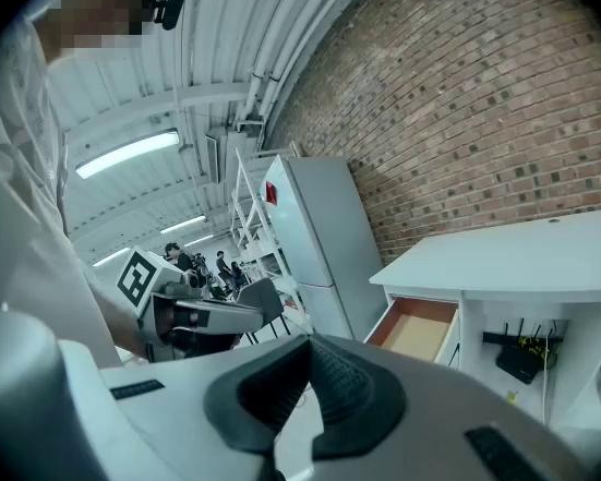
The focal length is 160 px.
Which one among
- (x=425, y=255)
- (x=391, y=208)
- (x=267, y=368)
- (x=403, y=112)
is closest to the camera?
(x=267, y=368)

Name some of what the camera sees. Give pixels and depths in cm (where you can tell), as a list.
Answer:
- black router (524,361)
- drawer (421,328): 52.4 cm

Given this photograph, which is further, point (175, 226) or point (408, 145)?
point (175, 226)

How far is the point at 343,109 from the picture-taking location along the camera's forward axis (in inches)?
42.68

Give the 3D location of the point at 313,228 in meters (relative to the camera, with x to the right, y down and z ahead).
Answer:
(0.076, -0.071, 0.966)

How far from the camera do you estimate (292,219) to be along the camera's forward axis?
104.1 centimetres

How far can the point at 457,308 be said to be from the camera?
0.396 metres

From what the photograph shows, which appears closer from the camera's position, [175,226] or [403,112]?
[403,112]

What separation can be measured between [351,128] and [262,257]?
182.1cm

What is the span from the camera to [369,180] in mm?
1141

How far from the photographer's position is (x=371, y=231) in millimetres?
1191

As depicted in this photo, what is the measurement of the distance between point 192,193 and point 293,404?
426.4cm

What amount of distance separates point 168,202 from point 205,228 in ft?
4.353

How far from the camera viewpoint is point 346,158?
1245 millimetres

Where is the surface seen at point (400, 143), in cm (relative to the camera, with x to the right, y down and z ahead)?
(60.7, -60.8, 84.2)

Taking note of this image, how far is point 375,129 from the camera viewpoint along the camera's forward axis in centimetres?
94.1

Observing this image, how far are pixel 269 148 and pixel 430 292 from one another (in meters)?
2.541

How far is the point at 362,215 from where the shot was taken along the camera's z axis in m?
1.172
